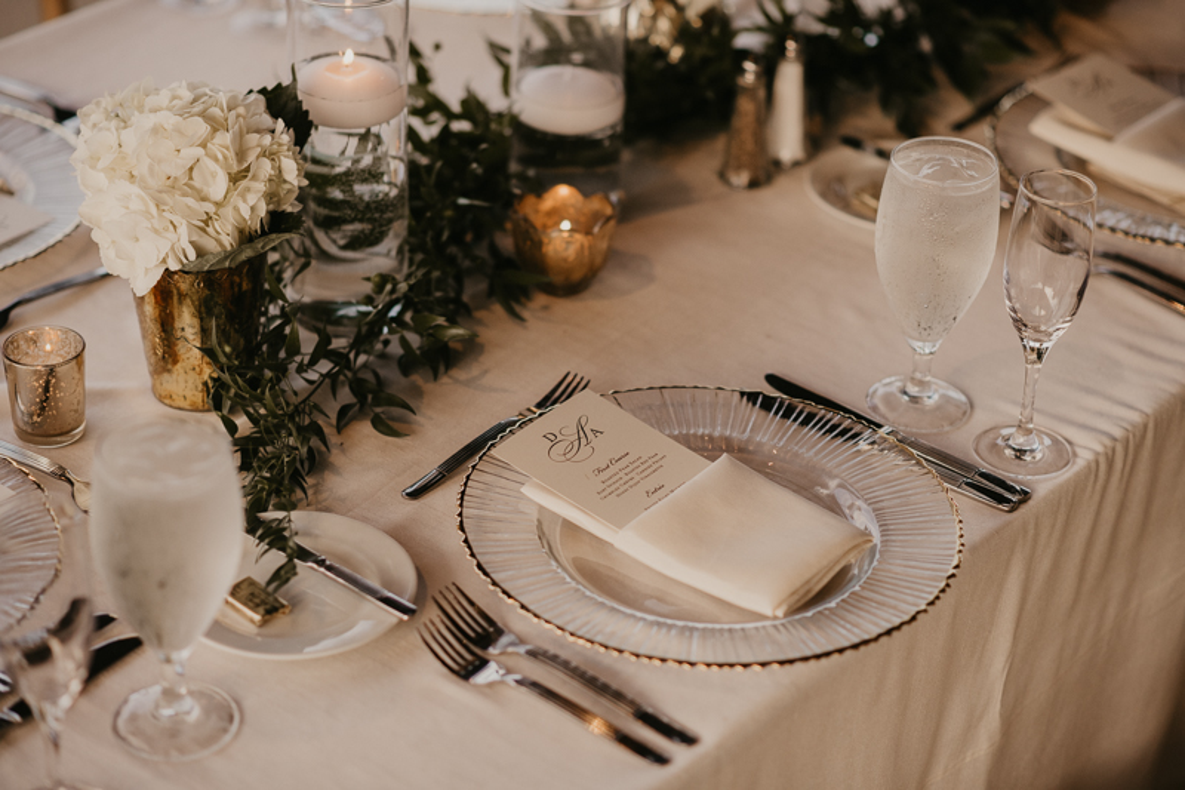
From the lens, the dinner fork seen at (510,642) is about 112 centimeters away.
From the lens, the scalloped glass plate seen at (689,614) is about 114 centimeters away.
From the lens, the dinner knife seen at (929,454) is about 132 centimeters away.
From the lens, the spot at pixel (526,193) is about 155 centimeters away.
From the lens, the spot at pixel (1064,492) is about 132 centimeters away.
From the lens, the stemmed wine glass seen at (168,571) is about 99 centimeters away.
